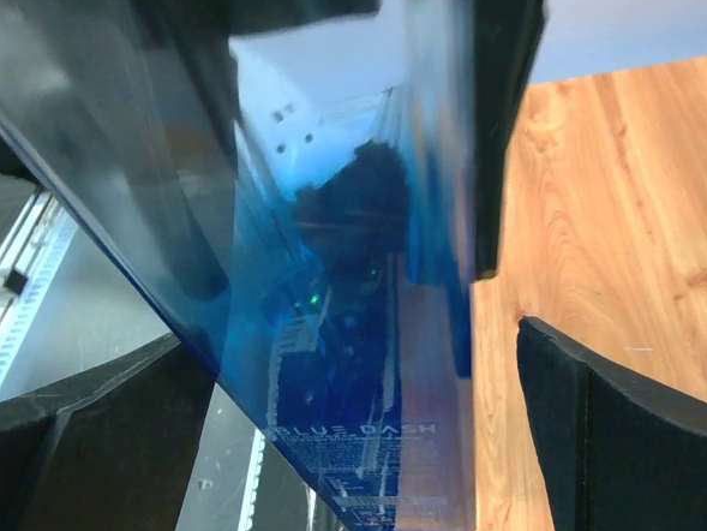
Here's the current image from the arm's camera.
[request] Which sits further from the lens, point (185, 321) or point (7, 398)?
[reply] point (7, 398)
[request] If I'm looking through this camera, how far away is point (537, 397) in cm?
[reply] 12.5
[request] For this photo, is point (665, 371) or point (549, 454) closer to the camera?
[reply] point (549, 454)
